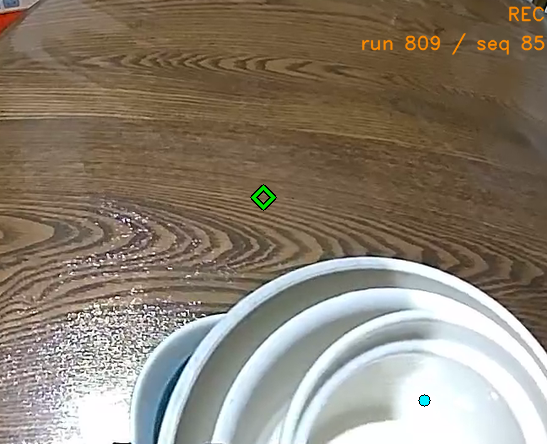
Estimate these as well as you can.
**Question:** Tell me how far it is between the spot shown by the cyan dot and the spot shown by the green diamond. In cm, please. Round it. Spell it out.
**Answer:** fifteen centimetres

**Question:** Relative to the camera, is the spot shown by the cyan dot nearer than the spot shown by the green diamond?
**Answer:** yes

